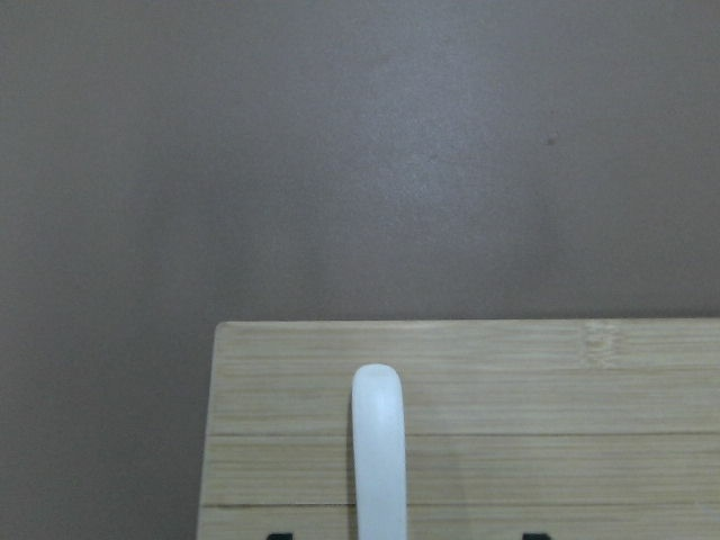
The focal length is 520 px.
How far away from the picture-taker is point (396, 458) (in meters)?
0.164

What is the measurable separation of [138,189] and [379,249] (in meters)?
0.110

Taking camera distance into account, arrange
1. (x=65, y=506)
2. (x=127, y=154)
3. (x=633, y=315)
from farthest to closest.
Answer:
(x=127, y=154), (x=633, y=315), (x=65, y=506)

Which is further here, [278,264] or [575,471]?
[278,264]

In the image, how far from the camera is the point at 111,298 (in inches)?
8.42

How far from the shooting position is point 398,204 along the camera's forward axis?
0.229 metres

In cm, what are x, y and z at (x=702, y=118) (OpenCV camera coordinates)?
(16.2, -7.1, 24.5)

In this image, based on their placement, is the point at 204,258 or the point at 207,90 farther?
the point at 207,90

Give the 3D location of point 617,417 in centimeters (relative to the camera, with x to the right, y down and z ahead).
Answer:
(9.0, 5.3, 18.4)

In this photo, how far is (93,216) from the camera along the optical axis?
0.226 m

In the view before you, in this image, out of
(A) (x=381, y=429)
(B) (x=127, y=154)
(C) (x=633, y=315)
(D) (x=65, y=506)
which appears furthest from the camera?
(B) (x=127, y=154)

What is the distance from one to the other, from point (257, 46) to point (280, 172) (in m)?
0.072

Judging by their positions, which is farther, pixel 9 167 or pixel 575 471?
pixel 9 167

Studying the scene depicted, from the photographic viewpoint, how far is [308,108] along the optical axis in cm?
24.5

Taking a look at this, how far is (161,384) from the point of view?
203mm

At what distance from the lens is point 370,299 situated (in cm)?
21.5

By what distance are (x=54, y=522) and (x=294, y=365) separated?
0.337 feet

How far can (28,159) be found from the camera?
0.235 metres

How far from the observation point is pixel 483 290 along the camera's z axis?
0.216m

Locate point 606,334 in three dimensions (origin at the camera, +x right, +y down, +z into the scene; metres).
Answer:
(0.092, 0.025, 0.194)

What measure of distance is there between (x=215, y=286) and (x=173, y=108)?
91 mm

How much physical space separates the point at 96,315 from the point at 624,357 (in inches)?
8.12

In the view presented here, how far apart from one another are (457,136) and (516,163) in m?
0.030
